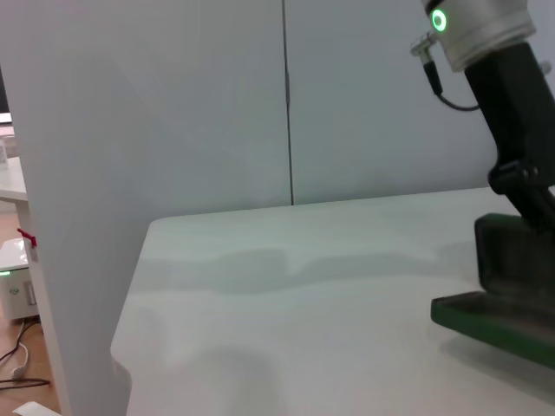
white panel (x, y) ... <69, 217>
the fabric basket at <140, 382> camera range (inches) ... Not found
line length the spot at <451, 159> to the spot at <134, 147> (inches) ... 20.0
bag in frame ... No
